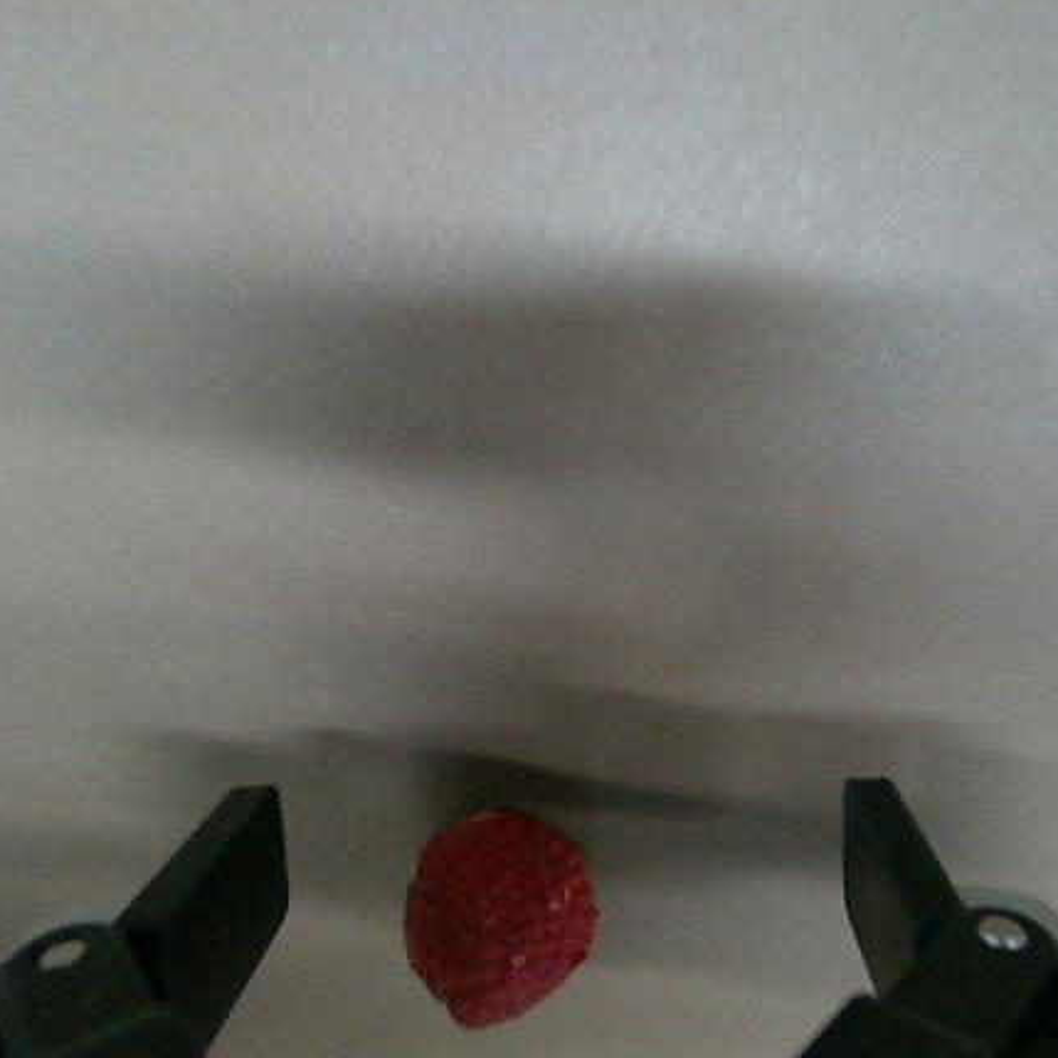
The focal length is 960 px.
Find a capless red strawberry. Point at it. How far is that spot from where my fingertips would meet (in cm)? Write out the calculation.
Where the fingertips would meet: at (567, 817), depth ≈ 16.4 cm
Capless red strawberry: at (499, 916), depth ≈ 14.9 cm
Ahead = object depth − fingertip depth = 14.9 − 16.4 = -1.5 cm
Right of the fingertips ≈ -1.0 cm
Down from the fingertips ≈ 1.0 cm
Straight-line distance = √(ahead² + right² + down²) = √((-1.5)² + (-1.0)² + 1.0²) = 2.1 cm
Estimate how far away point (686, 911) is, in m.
0.165
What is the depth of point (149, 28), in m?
0.143
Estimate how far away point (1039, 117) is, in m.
0.140
